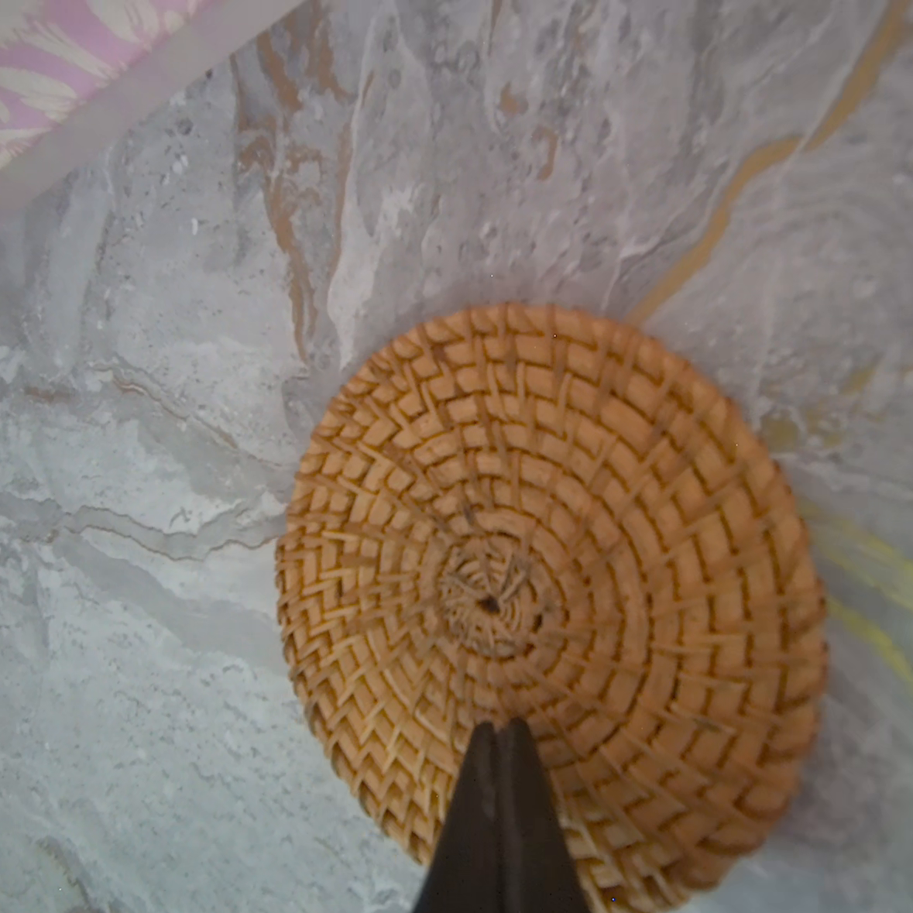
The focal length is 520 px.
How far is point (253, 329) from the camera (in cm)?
13.1
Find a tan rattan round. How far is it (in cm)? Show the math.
Position in the image: (544, 556)
Endpoints: (287, 522), (823, 685)
Span in the image = √((823 - 287)² + (685 - 522)²) = 560 px
Actual span ≈ 10.5 cm
Distance = focal length × actual span / span in the image = 520 × 10.5 / 560 = 9.8 cm
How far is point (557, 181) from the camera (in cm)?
9.9
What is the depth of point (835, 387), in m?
0.082
